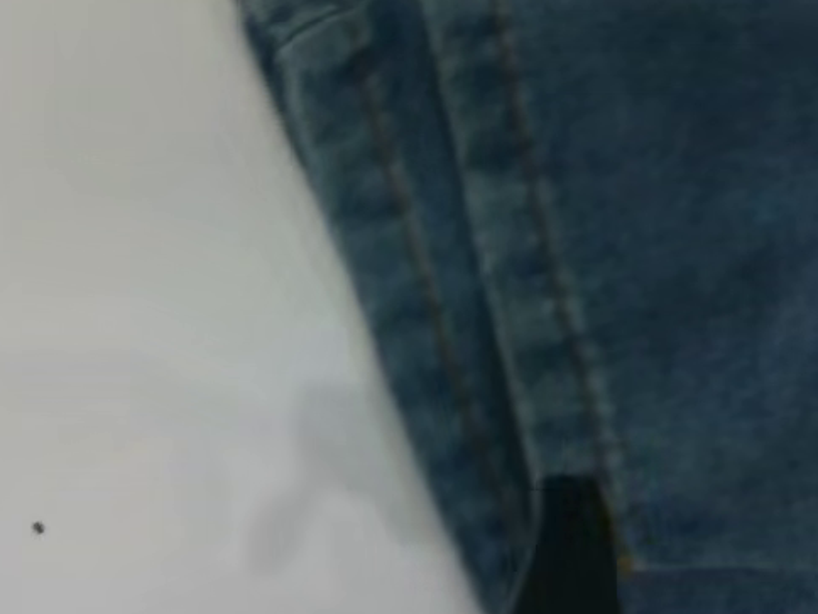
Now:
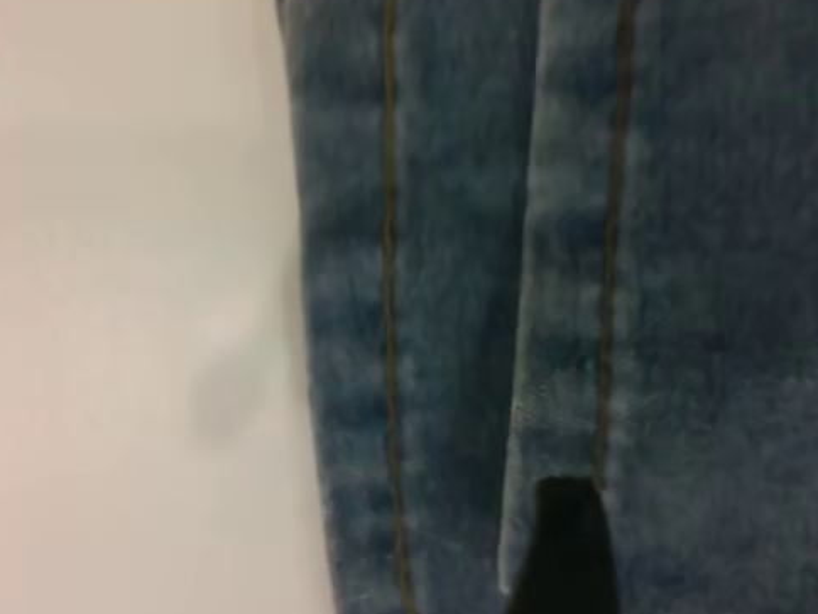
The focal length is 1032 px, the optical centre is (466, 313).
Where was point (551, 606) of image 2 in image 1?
on the gripper
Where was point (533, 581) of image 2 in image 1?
on the gripper
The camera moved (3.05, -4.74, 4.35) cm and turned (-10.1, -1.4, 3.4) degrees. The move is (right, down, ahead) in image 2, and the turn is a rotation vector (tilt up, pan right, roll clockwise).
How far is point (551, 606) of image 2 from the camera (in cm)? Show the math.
Same point in image 1: it moves with the camera, so can't triangulate
Depth by eye ≈ 9.6 cm
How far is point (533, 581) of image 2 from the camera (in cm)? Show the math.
Same point in image 1: it moves with the camera, so can't triangulate
Depth by eye ≈ 9.9 cm
